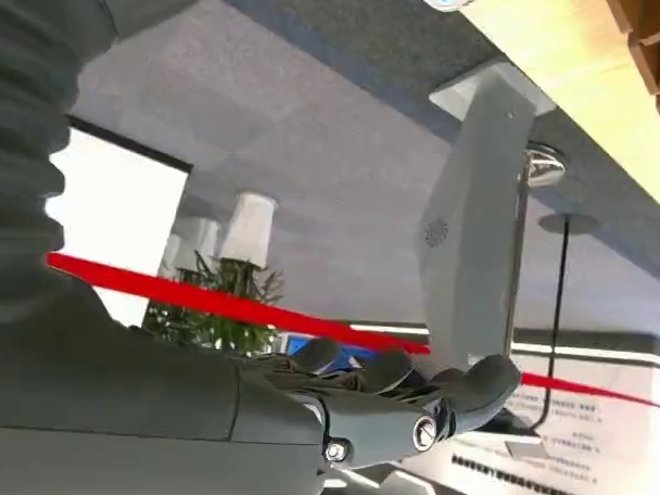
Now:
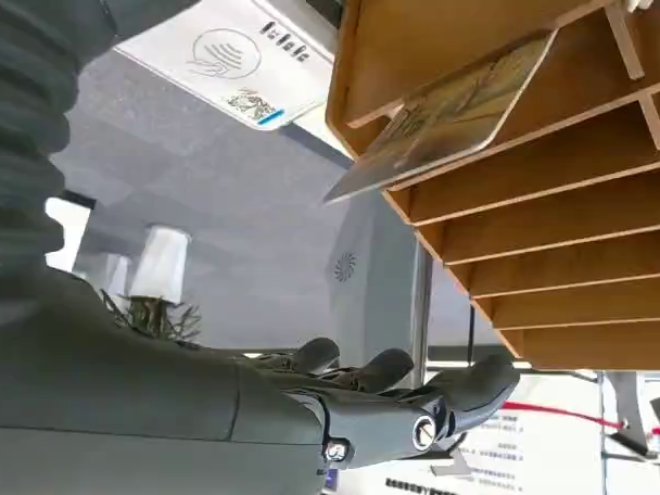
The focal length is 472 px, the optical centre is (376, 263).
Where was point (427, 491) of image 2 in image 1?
[494, 472]
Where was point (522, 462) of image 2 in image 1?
[598, 454]
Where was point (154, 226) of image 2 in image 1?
[244, 192]
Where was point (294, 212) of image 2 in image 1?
[380, 180]
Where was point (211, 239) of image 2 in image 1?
[297, 207]
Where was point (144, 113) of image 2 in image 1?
[242, 76]
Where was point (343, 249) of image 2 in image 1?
[435, 214]
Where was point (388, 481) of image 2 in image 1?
[454, 458]
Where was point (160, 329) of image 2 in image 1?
[246, 291]
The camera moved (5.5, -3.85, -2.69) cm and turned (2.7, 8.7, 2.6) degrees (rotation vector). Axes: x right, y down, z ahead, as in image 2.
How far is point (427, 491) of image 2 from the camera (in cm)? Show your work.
Match in image 1: (494, 472)
Lens distortion: small
Corrected for the turn = (494, 472) rotated by (-2.7, -8.7, -2.6) degrees = (432, 489)
Shift in x = 432 - 427 = 5 px, too small to triangulate
Estimated depth ≈ 557.9 cm
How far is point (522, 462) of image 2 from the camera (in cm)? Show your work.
Match in image 1: (598, 454)
Lens distortion: small
Corrected for the turn = (598, 454) rotated by (-2.7, -8.7, -2.6) degrees = (527, 460)
Shift in x = 527 - 522 = 5 px, too small to triangulate
Estimated depth ≈ 489.6 cm
